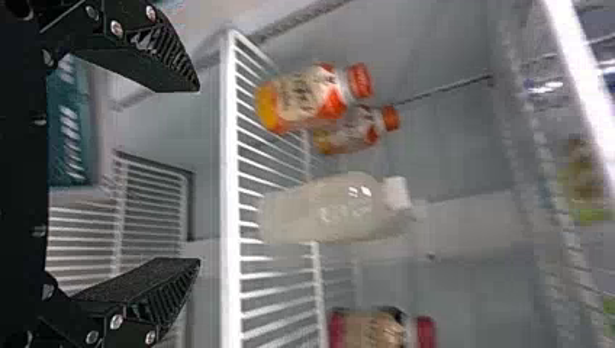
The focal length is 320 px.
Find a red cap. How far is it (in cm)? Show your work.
Pixel: (360, 79)
Endpoints: (357, 64), (362, 97)
Apparent span = sqrt((362 - 357)**2 + (97 - 64)**2) = 33 px
Real span ~ 3.6 cm
Distance from the camera = focal length * real span / apparent span = 320 * 3.6 / 33 = 34.9 cm
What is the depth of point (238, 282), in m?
0.28
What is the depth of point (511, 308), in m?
0.47
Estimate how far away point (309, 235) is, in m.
0.31
